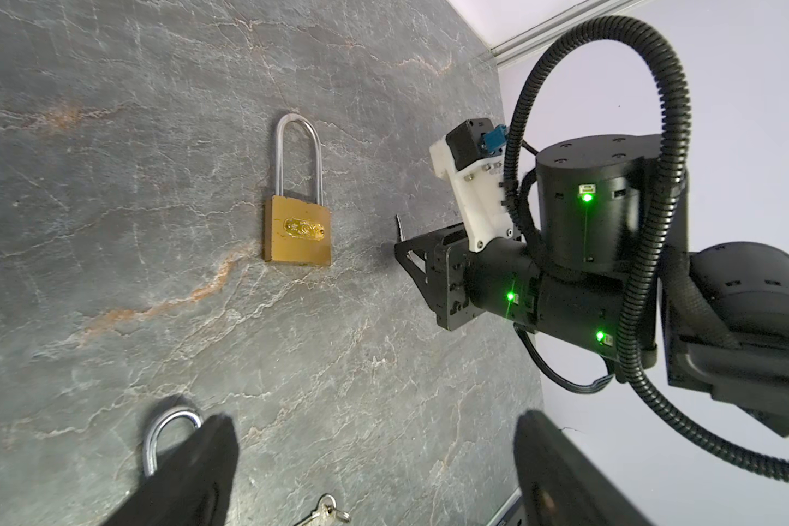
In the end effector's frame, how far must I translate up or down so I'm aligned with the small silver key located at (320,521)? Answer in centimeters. 20.6 cm down
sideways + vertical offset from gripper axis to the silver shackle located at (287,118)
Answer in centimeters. 6.2 cm left and 2.7 cm up
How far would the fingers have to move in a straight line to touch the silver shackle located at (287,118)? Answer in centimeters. approx. 25.4 cm
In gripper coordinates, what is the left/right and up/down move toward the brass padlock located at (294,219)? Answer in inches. 2.0 in left and 1.2 in down
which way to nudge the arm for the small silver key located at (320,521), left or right left
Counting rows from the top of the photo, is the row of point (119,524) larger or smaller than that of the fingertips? larger
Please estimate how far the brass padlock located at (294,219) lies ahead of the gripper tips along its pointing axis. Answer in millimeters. approx. 185 mm
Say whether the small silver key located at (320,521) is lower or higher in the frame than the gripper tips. lower
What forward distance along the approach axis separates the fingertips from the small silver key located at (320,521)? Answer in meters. approx. 0.086 m
